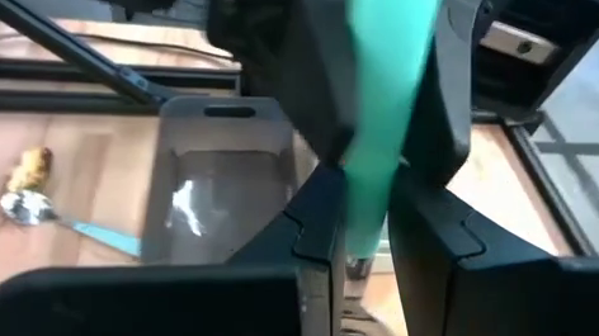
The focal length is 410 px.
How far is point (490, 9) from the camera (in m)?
0.130
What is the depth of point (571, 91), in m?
2.309
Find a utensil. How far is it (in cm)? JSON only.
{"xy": [26, 204], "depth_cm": 38.9}
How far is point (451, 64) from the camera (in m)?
0.090
